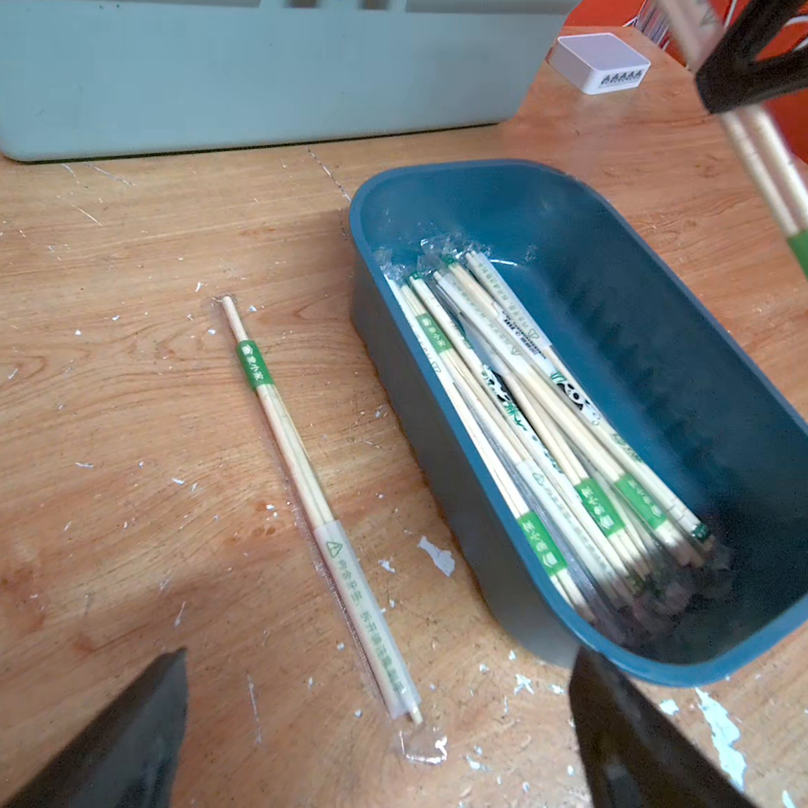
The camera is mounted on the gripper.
- How far across, left or right, is the shallow dark blue plastic tray at x=686, y=395 from the jaws in centimetres? Return JSON. Use signs: + is right.
- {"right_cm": 16.9}
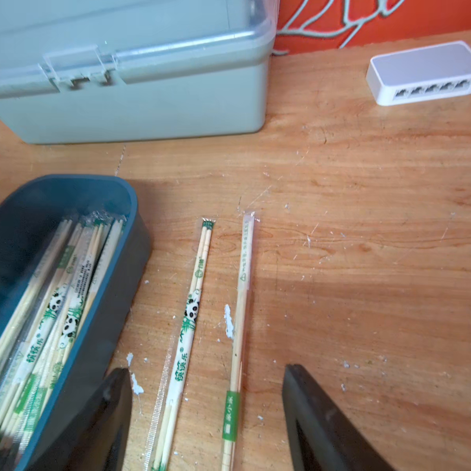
- How far across, left or right, is the storage box at x=95, y=71 from the jaws in centimetres? Return JSON. Positive means right.
- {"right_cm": -12.8}
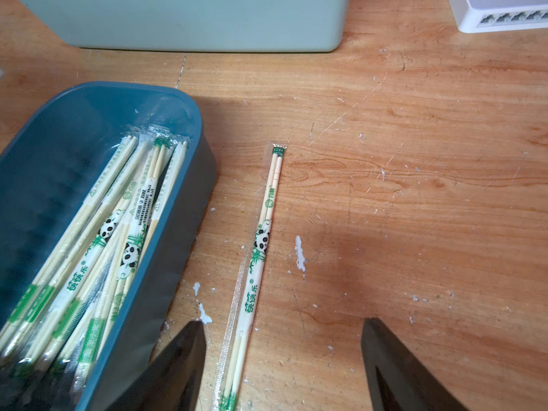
- How far across, left or right, is the shallow dark blue plastic tray at x=21, y=206 from the jaws in centimetres? Return JSON. Use signs: + is right.
- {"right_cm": -23.3}
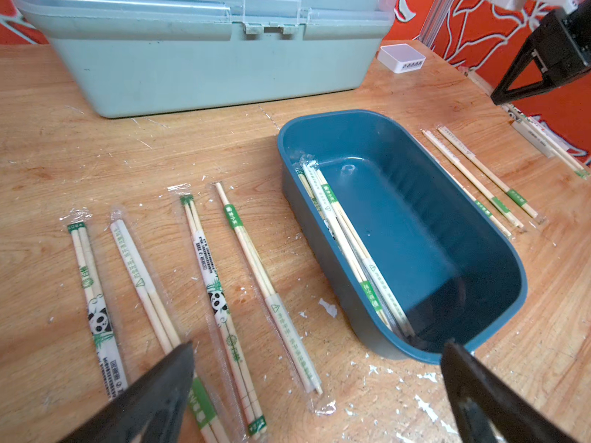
- How far across, left or right, is the storage box at x=152, y=56 from the jaws in centimetres? Return JSON. Count right as positive.
- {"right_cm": -16.7}
